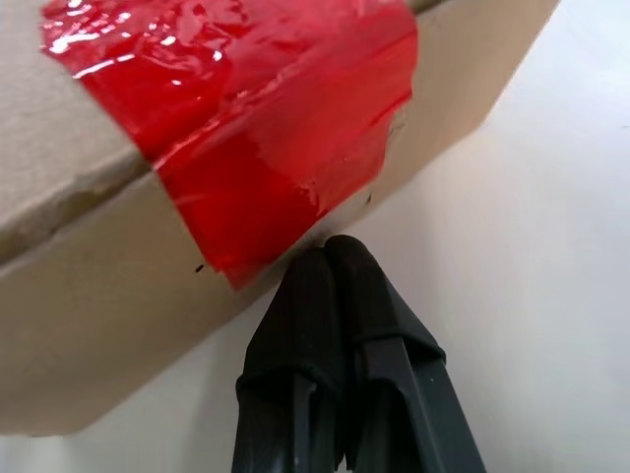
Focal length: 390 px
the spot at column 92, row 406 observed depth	7.9 centimetres
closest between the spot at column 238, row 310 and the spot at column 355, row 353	the spot at column 355, row 353
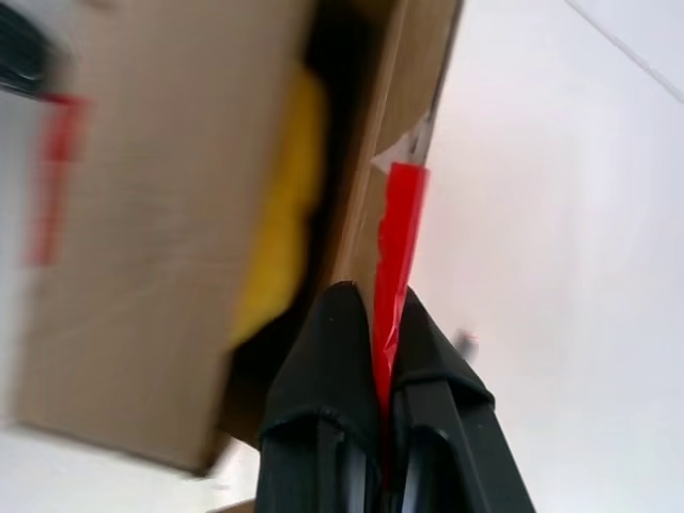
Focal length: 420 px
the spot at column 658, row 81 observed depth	25.5 centimetres
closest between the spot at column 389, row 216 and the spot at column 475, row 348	the spot at column 389, row 216
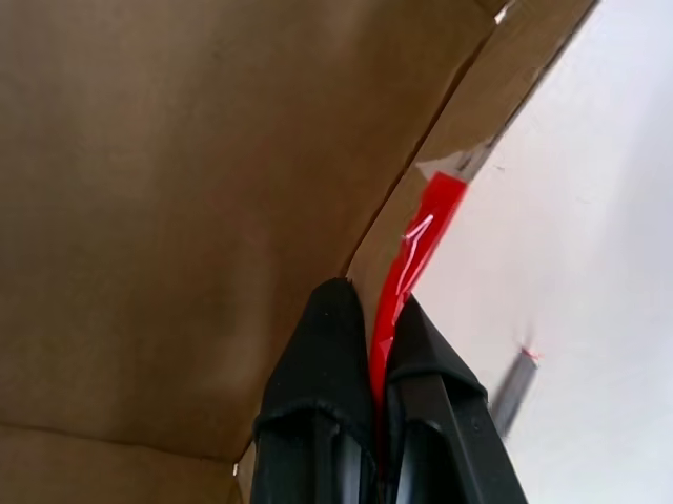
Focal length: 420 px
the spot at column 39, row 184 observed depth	11.7 centimetres
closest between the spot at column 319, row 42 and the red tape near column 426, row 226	the red tape near column 426, row 226
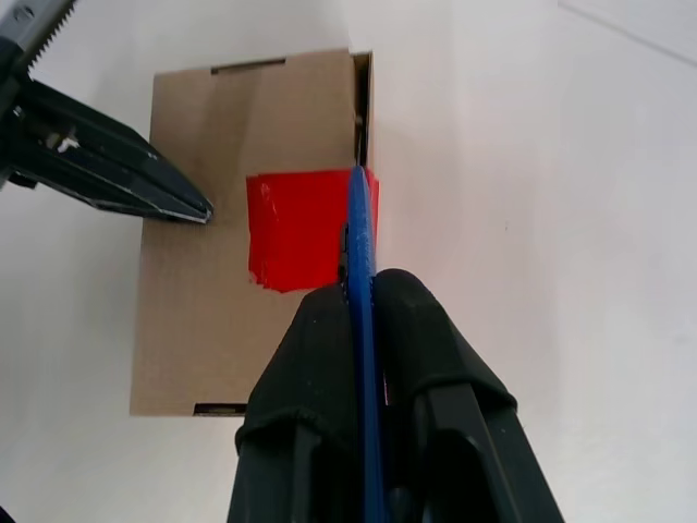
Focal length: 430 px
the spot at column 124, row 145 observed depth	16.4 centimetres
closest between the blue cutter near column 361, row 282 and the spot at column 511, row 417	the spot at column 511, row 417
